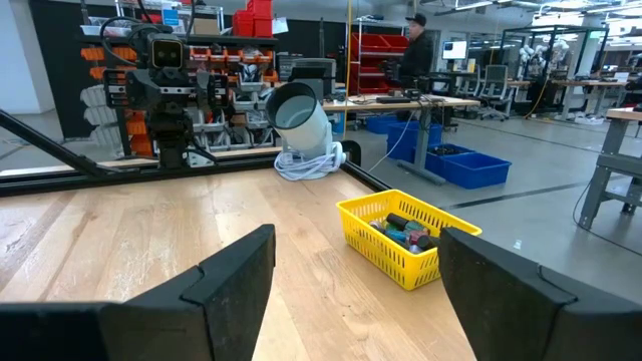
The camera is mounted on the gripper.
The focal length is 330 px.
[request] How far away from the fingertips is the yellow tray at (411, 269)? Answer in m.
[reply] 0.259
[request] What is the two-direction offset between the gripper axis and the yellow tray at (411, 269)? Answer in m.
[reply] right: 0.083 / down: 0.151
